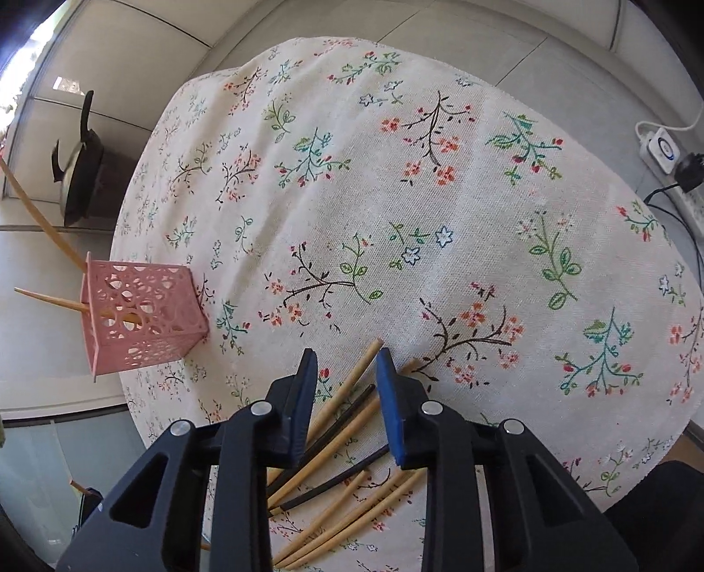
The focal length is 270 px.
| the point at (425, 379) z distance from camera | 12 cm |
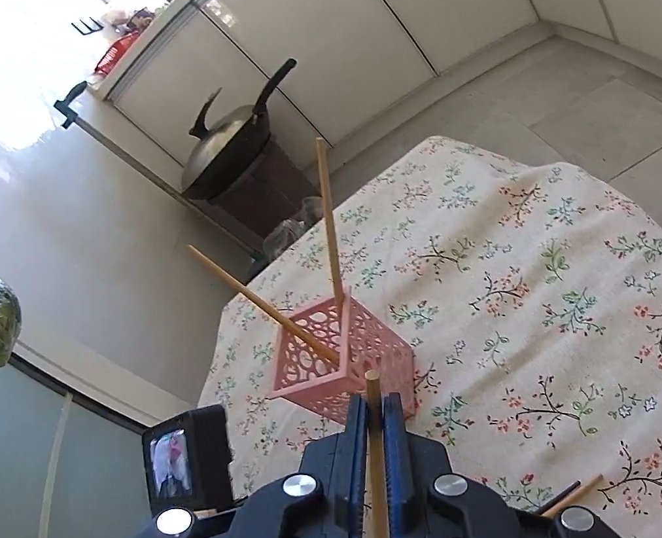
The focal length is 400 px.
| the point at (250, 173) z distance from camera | 98 cm |
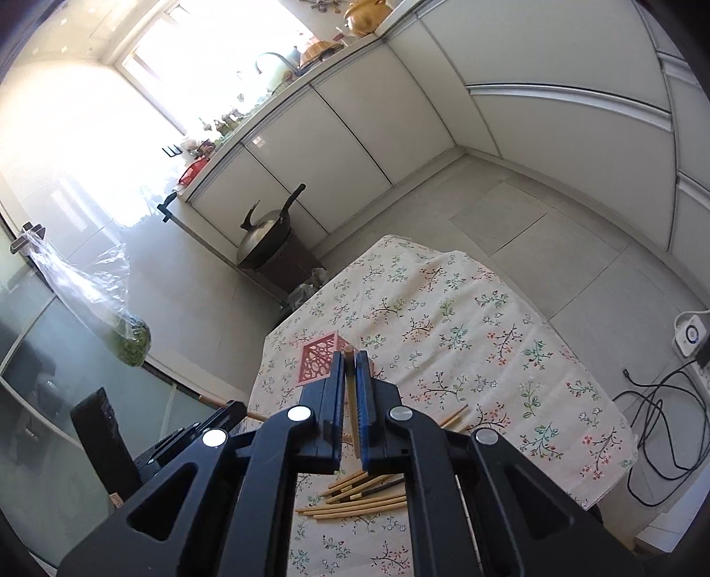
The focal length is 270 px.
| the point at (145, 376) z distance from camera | 47 cm |
